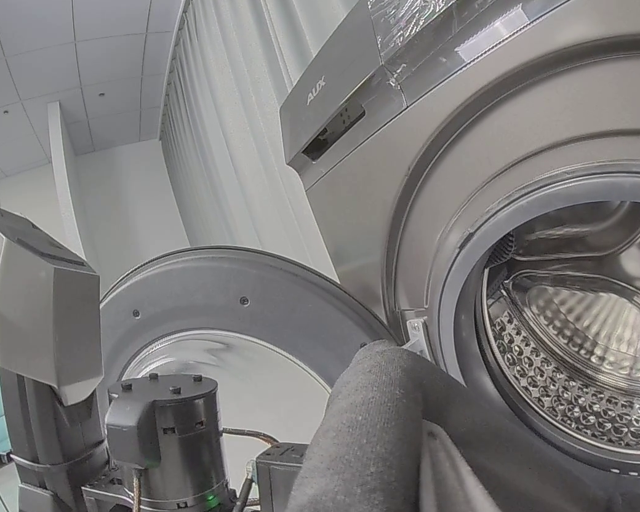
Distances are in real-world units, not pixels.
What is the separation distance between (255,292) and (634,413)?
54.5 centimetres

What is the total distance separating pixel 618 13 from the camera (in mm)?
90

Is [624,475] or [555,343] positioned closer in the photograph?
[624,475]

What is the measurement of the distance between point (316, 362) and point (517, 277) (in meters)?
0.410

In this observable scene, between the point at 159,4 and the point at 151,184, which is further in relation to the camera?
the point at 151,184

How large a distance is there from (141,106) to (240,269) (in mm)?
4210

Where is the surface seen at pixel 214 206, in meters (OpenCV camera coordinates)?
(-0.903, -0.413, 2.722)

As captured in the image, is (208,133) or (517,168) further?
(208,133)

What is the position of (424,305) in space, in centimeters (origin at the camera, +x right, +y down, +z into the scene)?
(10.5, 5.1, 31.0)

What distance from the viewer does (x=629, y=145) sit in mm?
116

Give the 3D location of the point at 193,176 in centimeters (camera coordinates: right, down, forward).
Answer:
(-126.7, -77.0, 311.4)

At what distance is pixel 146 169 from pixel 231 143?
291.3cm

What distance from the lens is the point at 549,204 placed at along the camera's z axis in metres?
0.166

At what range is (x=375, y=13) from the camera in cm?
22.7

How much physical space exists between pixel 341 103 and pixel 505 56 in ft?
0.534

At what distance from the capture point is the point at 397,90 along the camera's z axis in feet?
0.768

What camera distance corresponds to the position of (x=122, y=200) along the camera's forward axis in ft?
13.037

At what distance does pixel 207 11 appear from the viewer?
1.916m

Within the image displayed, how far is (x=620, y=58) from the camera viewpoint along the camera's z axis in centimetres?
10.1

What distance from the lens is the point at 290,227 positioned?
1.600 meters

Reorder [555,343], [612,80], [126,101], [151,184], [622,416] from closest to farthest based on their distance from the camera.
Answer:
[612,80] → [622,416] → [555,343] → [126,101] → [151,184]

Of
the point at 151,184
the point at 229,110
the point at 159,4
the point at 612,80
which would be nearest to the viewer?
the point at 612,80

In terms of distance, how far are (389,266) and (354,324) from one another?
71 millimetres
